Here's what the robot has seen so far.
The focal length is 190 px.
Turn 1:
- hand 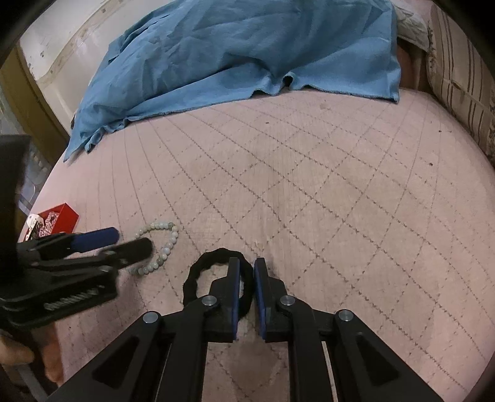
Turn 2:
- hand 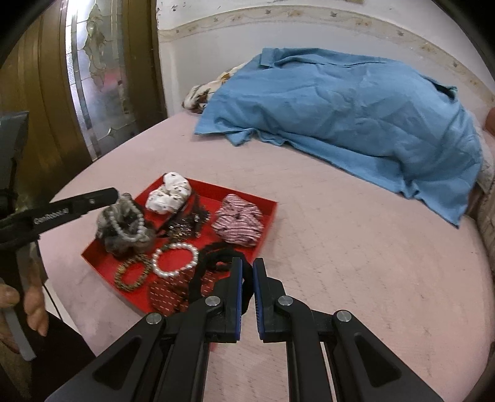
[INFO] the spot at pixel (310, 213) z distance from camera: 335 millimeters
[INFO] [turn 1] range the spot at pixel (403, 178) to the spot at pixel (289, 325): 170 millimeters
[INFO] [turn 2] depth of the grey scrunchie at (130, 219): 255 millimeters
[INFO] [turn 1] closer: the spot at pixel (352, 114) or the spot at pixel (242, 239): the spot at pixel (242, 239)
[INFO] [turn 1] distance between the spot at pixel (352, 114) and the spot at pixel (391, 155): 91 millimeters
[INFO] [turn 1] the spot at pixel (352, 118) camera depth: 199 millimeters
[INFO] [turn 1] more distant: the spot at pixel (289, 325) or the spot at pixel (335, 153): the spot at pixel (335, 153)
